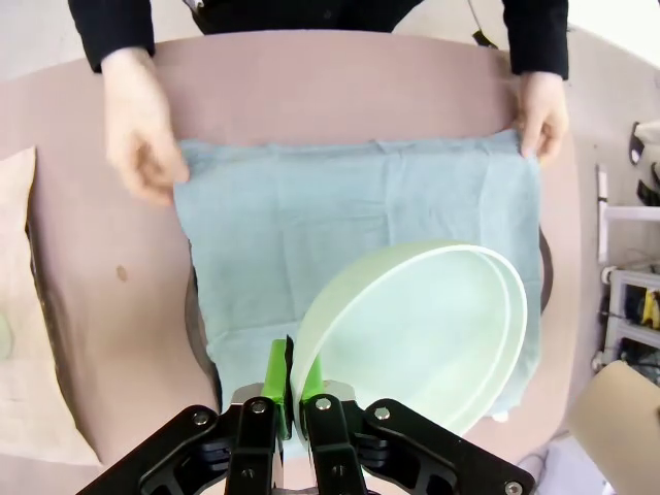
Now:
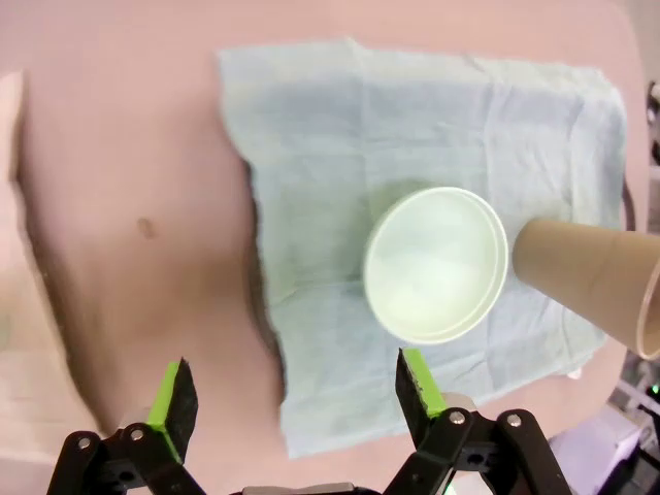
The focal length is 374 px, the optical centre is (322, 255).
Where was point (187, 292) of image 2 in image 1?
[148, 326]
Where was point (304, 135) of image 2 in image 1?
[234, 213]
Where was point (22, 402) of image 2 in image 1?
[18, 402]
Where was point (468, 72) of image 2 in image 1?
[371, 157]
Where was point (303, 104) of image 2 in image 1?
[232, 190]
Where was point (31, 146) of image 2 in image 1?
[39, 207]
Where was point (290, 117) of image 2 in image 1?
[223, 199]
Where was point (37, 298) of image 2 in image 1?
[38, 321]
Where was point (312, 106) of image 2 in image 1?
[239, 192]
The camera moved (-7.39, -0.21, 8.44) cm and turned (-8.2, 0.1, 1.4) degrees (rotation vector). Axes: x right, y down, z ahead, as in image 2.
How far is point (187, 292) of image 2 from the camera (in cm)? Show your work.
In image 1: (148, 326)
Lens distortion: too large to triangulate
Estimated depth ≈ 27.9 cm
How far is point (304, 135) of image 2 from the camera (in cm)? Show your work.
In image 1: (234, 213)
Lens distortion: small
With the camera's turn undone = (234, 213) rotated by (8.2, -0.1, -1.4) degrees = (229, 160)
Parallax in x = 229 - 304 = -75 px
Pixels from centre = 229 - 322 = -93 px
Depth = (focal length · move right - pixels from centre · move ahead) / parallax = (374 · (-7.39) - (-93) · 8.44) / (-75) = (-2763.86 - (-784.92)) / (-75) = -1978.94 / (-75) = 26.4 cm
